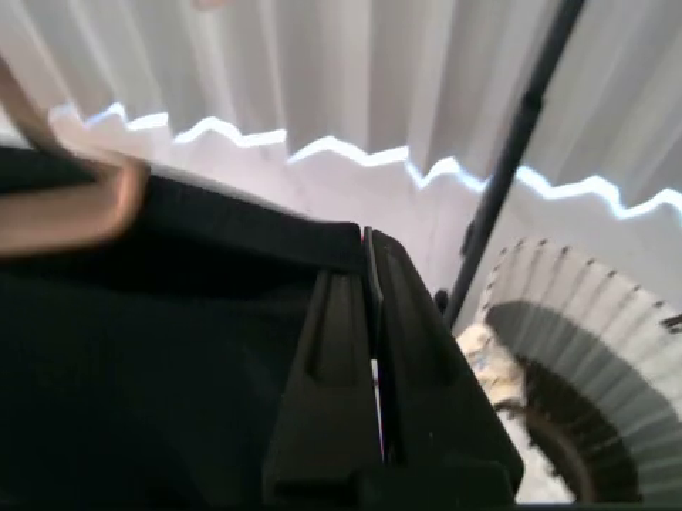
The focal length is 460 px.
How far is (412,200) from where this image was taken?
1368 mm

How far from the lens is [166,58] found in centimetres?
132.9

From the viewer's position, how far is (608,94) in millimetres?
1128

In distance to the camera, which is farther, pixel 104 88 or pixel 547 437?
pixel 104 88

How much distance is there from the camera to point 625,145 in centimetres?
123.7

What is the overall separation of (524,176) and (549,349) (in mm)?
667

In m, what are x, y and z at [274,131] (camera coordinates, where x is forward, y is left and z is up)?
(1.499, 0.217, 0.406)

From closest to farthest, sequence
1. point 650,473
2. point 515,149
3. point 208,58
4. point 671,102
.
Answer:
1. point 515,149
2. point 650,473
3. point 671,102
4. point 208,58

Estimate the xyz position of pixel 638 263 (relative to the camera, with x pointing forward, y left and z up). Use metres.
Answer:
(1.248, -0.792, -0.021)

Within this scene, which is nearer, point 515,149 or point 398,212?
point 515,149

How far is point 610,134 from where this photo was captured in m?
1.22

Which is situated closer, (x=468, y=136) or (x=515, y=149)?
(x=515, y=149)

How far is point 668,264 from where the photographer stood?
1246 millimetres

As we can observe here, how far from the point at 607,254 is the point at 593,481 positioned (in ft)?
2.11

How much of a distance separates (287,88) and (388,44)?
33.1 centimetres

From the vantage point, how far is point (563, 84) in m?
1.13

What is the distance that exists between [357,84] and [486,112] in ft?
1.17

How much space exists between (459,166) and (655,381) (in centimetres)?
83.2

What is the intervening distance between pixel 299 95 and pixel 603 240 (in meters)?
0.95

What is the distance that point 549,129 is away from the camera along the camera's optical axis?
125.0 cm

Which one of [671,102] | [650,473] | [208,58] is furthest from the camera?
[208,58]

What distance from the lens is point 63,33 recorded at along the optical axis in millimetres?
1331

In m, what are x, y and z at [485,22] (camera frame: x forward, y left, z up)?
(1.042, -0.323, 0.526)
